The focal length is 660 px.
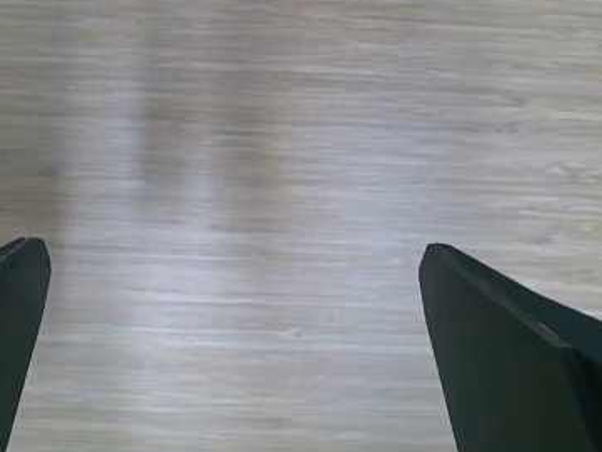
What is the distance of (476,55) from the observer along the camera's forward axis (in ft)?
0.979

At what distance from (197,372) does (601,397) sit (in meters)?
0.257

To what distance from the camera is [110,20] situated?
0.915ft

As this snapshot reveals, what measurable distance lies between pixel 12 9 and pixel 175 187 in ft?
0.355

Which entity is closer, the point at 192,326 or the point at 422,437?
the point at 192,326

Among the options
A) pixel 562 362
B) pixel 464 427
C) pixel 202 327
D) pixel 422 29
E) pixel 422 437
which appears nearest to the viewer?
pixel 562 362

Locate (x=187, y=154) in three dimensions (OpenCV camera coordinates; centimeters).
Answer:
(-5.2, -3.3, 29.5)

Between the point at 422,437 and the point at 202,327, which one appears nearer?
the point at 202,327

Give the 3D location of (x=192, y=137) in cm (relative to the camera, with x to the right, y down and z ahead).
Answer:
(-5.0, -4.0, 29.3)

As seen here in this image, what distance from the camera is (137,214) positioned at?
0.299 metres

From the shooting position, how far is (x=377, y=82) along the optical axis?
29.7 centimetres

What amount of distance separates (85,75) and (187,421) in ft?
0.565

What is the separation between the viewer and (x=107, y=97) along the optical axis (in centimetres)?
28.6

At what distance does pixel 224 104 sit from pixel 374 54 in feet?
0.234

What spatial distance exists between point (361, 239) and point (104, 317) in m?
0.127

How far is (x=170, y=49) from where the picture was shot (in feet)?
0.932

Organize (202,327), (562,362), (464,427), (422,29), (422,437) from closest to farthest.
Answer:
(562,362), (464,427), (422,29), (202,327), (422,437)

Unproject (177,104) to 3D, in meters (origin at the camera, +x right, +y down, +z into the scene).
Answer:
(-0.056, -0.055, 0.290)

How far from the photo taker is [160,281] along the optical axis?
307mm

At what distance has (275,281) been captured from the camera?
31.2 cm

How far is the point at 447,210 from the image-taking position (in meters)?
0.313

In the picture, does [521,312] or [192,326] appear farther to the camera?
[192,326]

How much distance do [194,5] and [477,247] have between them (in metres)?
0.173
